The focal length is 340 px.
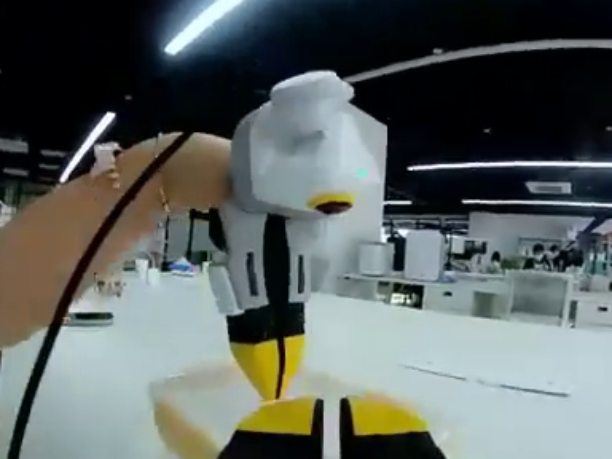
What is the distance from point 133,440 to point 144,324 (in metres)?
0.443

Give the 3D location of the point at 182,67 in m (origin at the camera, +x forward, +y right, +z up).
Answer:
(3.071, -1.309, 1.710)

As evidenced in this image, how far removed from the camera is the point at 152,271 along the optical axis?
1.266 m

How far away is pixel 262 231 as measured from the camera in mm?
200

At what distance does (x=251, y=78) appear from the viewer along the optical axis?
3.327 meters

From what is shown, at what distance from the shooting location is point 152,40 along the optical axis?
8.376 feet

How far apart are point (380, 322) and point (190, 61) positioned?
3.212m

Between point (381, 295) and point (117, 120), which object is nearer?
point (381, 295)

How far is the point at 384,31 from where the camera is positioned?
2365 millimetres

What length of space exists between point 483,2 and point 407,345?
242.8 cm

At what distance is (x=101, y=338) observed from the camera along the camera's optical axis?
485 millimetres

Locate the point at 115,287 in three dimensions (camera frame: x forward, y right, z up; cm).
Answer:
(87.1, -56.8, -16.2)

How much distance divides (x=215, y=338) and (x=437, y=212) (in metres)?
5.216

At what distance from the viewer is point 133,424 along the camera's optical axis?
251 millimetres

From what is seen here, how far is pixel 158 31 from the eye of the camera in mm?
2425

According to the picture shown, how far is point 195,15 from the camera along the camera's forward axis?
222.4 cm

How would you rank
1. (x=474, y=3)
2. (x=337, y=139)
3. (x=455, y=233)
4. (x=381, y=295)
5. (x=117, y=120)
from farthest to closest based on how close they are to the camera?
1. (x=455, y=233)
2. (x=117, y=120)
3. (x=381, y=295)
4. (x=474, y=3)
5. (x=337, y=139)

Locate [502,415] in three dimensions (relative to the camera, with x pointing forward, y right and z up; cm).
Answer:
(30.2, 23.2, -21.8)

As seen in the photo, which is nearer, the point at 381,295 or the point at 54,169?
the point at 381,295

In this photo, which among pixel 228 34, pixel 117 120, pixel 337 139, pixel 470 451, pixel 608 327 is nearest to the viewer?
pixel 337 139

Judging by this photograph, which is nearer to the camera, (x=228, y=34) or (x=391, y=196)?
(x=228, y=34)

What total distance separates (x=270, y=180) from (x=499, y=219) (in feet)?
18.777

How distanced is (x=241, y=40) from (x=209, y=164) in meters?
3.055
